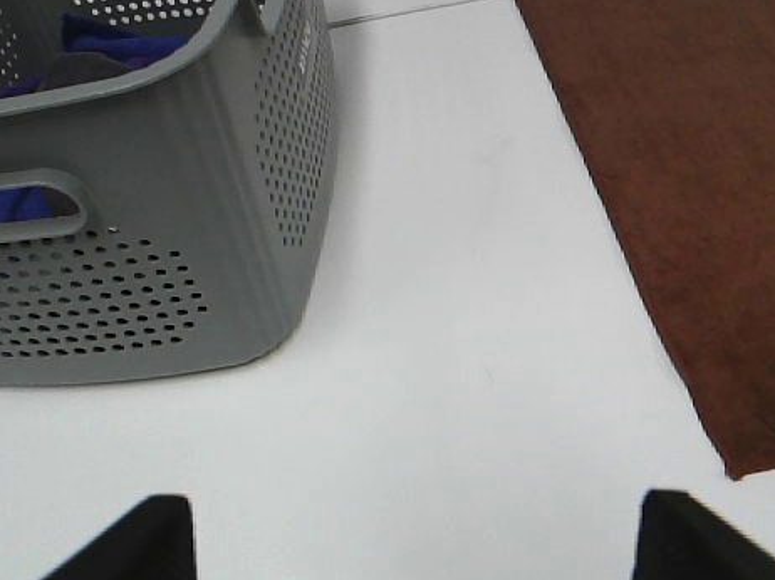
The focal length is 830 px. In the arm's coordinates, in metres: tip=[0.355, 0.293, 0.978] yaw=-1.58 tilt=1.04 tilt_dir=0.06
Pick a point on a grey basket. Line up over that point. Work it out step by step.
Grey basket: at (190, 160)
Where the gripper would land: below the picture
Error right in the picture ≈ -0.106 m
Error up in the picture ≈ 0.230 m
Picture right, in the arm's axes = (cos(yaw), sin(yaw)) = (cos(-1.58), sin(-1.58)) = (-0.009, -1.000)
Picture up, in the arm's axes = (-sin(yaw), cos(yaw)) = (1.000, -0.009)
Move = error right × picture right + error up × picture up = -0.106 × (-0.009, -1.000) + 0.230 × (1.000, -0.009) = (0.231, 0.104) m
Goal = tip + move = (0.355, 0.293) + (0.231, 0.104) = (0.586, 0.397) m
Length of the move = √(0.231² + 0.104²) = 0.253 m
Lined up to begin with (within 0.02 m)? 0.253 ≥ 0.02, so no
